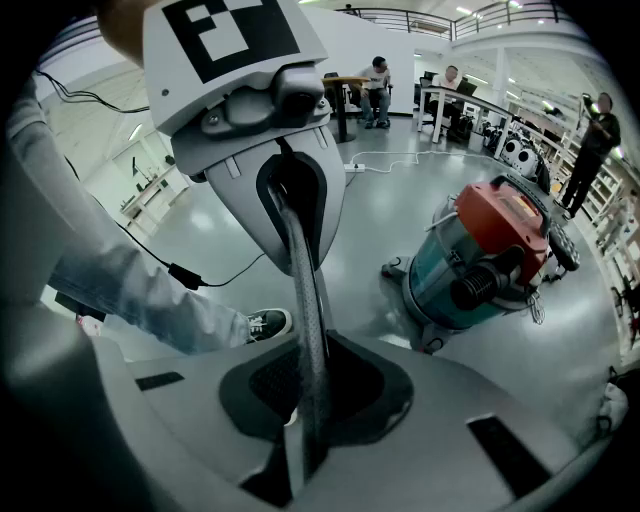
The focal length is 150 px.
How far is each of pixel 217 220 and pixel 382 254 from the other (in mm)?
1061

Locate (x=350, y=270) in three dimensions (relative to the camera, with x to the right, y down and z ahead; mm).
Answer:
(111, 63, 568)

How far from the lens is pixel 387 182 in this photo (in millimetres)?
873

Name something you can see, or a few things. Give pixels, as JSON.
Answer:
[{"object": "vacuum cleaner", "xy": [490, 255]}]

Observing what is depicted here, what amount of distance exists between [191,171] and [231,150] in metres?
0.031

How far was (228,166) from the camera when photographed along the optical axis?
8.7cm

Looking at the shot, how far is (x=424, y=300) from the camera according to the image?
351 millimetres

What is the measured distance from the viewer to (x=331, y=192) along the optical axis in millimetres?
115

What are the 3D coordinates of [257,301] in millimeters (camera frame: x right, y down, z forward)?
(-252, 187, 554)

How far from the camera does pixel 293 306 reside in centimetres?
52.3

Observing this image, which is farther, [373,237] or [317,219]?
[373,237]

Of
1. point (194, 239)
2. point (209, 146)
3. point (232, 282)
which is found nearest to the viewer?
point (209, 146)

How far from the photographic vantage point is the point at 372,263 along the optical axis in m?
0.570

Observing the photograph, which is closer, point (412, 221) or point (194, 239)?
point (412, 221)

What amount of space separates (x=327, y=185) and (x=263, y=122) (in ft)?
0.212

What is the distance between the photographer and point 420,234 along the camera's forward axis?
613 mm

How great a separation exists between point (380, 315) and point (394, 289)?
0.354ft

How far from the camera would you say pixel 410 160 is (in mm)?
1047
